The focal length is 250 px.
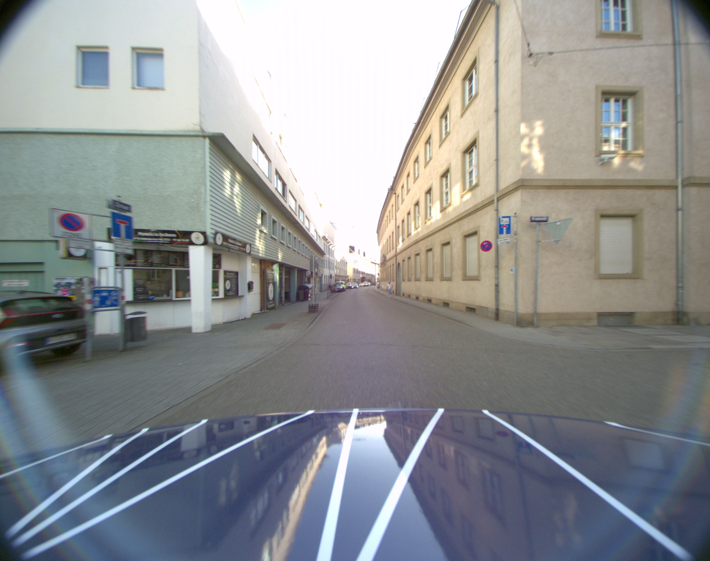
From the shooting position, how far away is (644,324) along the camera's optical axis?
8.60 meters

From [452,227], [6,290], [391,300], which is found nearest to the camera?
[6,290]

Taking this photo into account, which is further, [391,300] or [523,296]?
[391,300]

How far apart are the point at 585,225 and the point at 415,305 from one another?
10.5 m

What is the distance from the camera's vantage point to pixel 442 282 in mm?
15190

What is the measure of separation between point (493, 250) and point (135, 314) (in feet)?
42.8

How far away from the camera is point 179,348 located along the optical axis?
6.83 meters

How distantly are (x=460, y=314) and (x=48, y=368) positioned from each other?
1398 cm

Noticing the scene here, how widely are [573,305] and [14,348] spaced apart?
1400cm

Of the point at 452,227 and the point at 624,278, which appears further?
the point at 452,227

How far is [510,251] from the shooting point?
8917 millimetres

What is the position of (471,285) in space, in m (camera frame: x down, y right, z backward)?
(0.22, 5.48, -11.89)

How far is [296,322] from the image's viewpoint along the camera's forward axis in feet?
34.7

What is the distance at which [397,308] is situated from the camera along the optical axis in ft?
55.3

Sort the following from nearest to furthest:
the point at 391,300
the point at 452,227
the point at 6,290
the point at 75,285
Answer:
the point at 75,285 < the point at 6,290 < the point at 452,227 < the point at 391,300

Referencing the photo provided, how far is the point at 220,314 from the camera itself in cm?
990

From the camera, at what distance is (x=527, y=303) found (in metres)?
8.44

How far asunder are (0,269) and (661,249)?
854 inches

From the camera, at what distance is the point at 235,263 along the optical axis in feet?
36.7

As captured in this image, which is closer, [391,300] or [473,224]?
[473,224]

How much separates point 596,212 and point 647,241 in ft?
6.80

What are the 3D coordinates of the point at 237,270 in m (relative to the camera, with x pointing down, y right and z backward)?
(-0.44, -5.29, -11.34)

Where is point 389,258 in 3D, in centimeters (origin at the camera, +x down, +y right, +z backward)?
(-311, 494, -3627)
